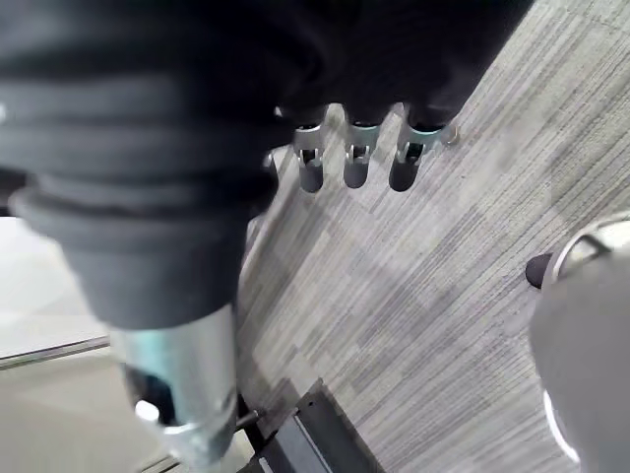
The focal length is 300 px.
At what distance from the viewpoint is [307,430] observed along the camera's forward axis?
0.667m

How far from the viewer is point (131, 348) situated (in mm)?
63

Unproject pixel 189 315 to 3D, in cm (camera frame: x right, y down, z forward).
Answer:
(-2.4, 1.4, 6.2)

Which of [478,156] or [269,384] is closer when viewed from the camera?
[478,156]

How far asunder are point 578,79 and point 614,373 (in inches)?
20.71

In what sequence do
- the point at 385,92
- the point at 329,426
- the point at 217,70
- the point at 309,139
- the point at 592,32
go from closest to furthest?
1. the point at 217,70
2. the point at 385,92
3. the point at 309,139
4. the point at 592,32
5. the point at 329,426

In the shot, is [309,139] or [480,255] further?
[480,255]

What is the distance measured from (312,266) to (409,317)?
0.276m

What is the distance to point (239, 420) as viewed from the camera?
100.4 centimetres

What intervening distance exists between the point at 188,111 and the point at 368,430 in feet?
2.769

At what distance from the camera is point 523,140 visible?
506 mm

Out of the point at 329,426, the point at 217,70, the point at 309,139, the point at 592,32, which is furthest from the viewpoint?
the point at 329,426

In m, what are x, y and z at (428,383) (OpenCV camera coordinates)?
(0.257, 0.287, 0.631)

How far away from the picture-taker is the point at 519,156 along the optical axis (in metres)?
0.511

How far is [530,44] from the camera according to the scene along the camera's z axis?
49.0 cm

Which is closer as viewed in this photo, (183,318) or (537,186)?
(183,318)

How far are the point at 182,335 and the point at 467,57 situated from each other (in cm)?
9.1

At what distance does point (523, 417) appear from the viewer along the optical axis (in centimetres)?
53.1

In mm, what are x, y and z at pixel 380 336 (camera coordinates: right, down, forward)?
(170, 205, 692)

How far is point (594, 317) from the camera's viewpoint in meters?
0.170

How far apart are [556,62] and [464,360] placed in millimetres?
539

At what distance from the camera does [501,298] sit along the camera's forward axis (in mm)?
541

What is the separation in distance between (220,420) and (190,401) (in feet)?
0.040
